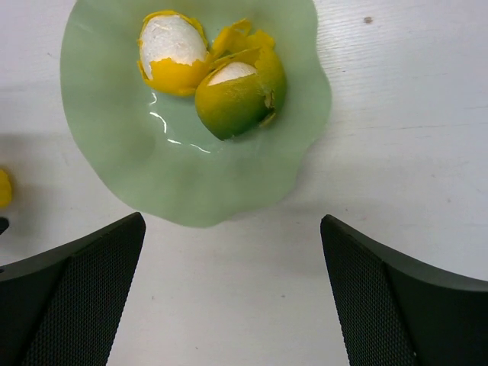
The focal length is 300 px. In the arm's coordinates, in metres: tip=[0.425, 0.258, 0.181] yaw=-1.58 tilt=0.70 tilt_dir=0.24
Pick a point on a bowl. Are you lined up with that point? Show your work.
Bowl: at (113, 145)
Where the gripper would land, going straight down: (264, 180)
Offset right in the image ≈ -0.142 m
Offset up in the image ≈ 0.028 m
Image right, in the arm's axes = (cos(yaw), sin(yaw)) = (cos(-1.58), sin(-1.58)) = (-0.009, -1.000)
Image up, in the arm's axes = (-sin(yaw), cos(yaw)) = (1.000, -0.009)
Move = offset right * image right + offset up * image up = -0.142 * (-0.009, -1.000) + 0.028 * (1.000, -0.009) = (0.029, 0.142) m
Goal = tip + move = (0.425, 0.258) + (0.029, 0.142) = (0.454, 0.400) m
Length of the move = sqrt(0.029^2 + 0.142^2) = 0.145 m
Lined up (within 0.02 m)? 0.145 >= 0.02, so no
